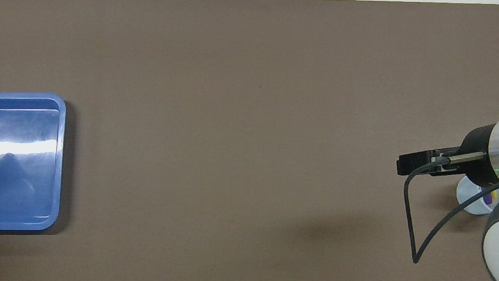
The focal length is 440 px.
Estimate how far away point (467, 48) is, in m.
0.928
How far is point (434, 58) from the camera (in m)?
0.926
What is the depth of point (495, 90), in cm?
91.7
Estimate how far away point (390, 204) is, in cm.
87.7
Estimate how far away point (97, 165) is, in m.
0.883
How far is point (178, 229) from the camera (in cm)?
86.2
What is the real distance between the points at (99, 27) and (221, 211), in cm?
46.7
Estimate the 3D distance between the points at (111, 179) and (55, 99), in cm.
19.5
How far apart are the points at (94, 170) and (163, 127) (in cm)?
16.3
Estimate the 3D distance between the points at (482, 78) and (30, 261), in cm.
98.8
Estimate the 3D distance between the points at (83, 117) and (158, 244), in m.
0.301
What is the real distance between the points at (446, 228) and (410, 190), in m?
0.103
